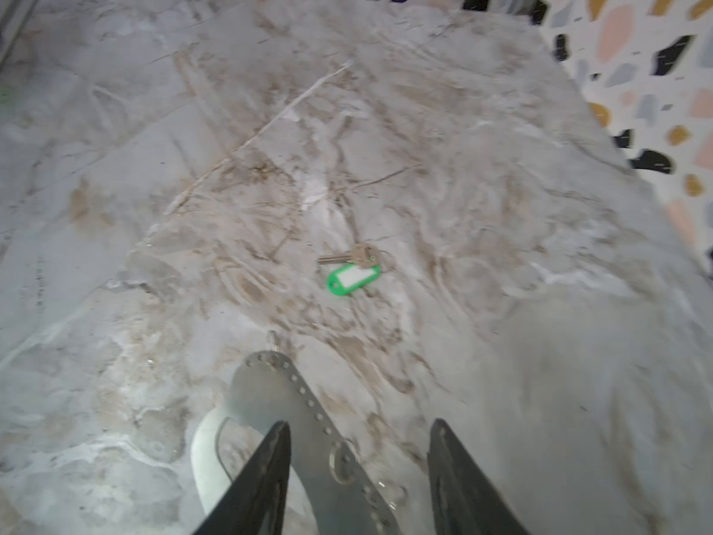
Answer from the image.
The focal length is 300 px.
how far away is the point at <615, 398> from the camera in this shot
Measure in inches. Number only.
9.7

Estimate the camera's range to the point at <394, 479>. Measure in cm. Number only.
19.8

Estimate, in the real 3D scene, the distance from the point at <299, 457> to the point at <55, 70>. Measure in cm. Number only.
42.4

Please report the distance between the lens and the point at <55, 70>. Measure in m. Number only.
0.308

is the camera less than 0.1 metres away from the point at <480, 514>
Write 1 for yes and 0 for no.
1

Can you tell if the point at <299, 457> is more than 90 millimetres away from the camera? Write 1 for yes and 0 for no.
1

